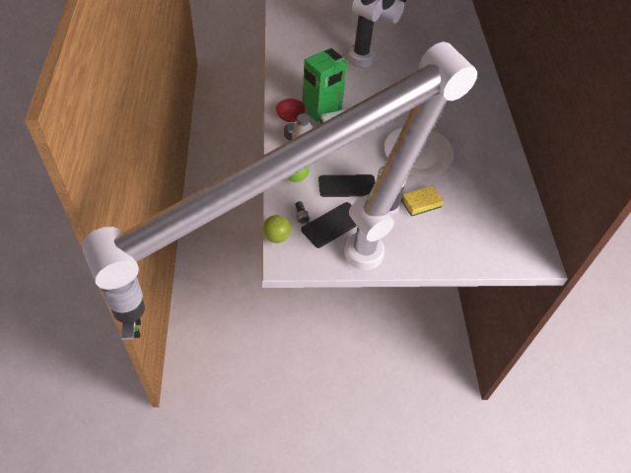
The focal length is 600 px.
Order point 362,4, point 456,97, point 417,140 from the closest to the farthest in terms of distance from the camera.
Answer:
point 456,97 → point 417,140 → point 362,4

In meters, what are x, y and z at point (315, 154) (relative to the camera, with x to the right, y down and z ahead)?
(-0.001, -0.137, 1.001)

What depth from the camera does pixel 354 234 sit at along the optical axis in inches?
55.63

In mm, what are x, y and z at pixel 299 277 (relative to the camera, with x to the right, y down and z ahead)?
(-37, 93, 1373)

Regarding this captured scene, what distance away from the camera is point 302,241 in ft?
4.701

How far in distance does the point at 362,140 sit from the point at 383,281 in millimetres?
451

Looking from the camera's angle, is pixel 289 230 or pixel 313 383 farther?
pixel 313 383

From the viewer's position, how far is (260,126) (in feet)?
8.874

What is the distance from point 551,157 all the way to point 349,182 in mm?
503

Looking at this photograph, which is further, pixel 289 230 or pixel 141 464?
pixel 141 464

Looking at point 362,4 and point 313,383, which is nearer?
point 362,4

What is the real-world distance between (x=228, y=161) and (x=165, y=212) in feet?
5.328

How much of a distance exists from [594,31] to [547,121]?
0.878 ft

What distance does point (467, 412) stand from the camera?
1969 millimetres

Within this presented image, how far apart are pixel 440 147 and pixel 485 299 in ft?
1.939

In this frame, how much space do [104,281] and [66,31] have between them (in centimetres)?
46.5

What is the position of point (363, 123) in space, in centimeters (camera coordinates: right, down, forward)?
(8.0, -18.9, 100.9)

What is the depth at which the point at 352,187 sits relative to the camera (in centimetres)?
153.2

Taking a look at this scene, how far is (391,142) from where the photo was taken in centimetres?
162.9

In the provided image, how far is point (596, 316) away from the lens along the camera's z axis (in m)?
2.211

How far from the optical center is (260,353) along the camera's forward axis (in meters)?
2.052

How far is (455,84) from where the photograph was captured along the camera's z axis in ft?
3.372

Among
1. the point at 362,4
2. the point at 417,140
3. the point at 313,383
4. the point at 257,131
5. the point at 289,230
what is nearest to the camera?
the point at 417,140
